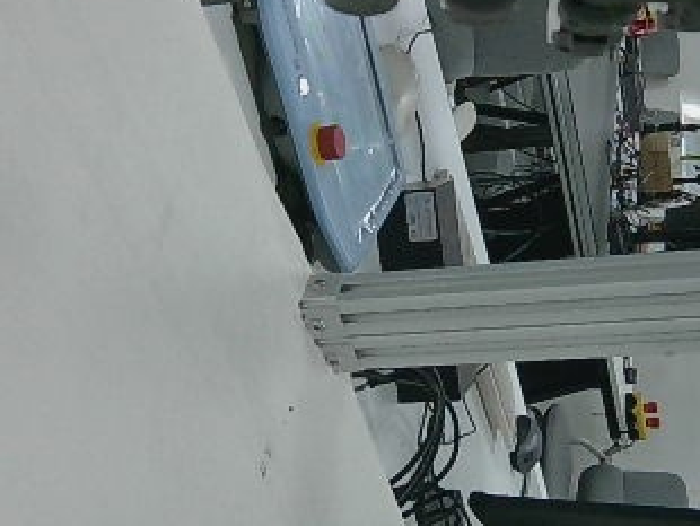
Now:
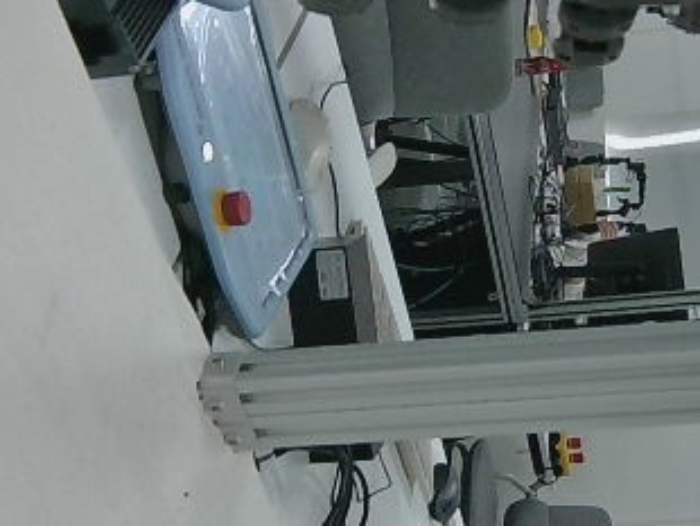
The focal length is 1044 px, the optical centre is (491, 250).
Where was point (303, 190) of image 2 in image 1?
[392, 134]
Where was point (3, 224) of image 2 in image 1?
[124, 128]
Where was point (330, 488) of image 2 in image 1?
[418, 429]
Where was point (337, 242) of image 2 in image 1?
[425, 186]
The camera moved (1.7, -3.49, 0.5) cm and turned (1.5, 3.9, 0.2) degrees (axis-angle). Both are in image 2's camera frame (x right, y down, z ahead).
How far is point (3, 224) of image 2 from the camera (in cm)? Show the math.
Same point in image 1: (124, 128)
Lens distortion: small
With the camera's turn undone = (124, 128) rotated by (-1.5, -3.9, -0.2) degrees = (43, 154)
Shift in y = 154 - 224 = -70 px
Pixels from centre = 154 - 250 = -96 px
Depth = (focal length · move down - pixels from centre · move ahead) / shift = (1044 · (-3.49) - (-96) · 0.5) / (-70) = (-3643.56 - (-48)) / (-70) = -3595.56 / (-70) = 51.4 cm
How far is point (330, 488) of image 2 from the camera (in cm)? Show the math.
Same point in image 1: (418, 429)
Lens distortion: small
With the camera's turn undone = (418, 429) rotated by (-1.5, -3.9, -0.2) degrees = (346, 459)
Shift in y = 459 - 488 = -29 px
Pixels from centre = 459 - 250 = 209 px
Depth = (focal length · move down - pixels from centre · move ahead) / shift = (1044 · (-3.49) - 209 · 0.5) / (-29) = (-3643.56 - 104.5) / (-29) = -3748.06 / (-29) = 129.2 cm
